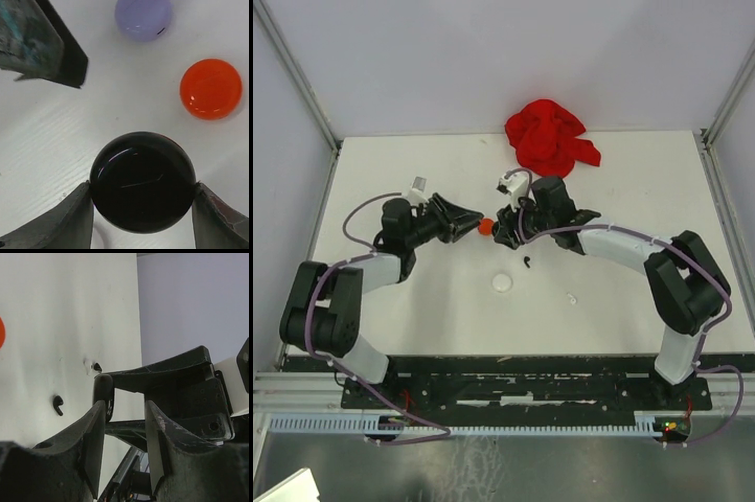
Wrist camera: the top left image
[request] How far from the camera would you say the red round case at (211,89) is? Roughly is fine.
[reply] about 230 mm
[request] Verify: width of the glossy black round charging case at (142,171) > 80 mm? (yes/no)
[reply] no
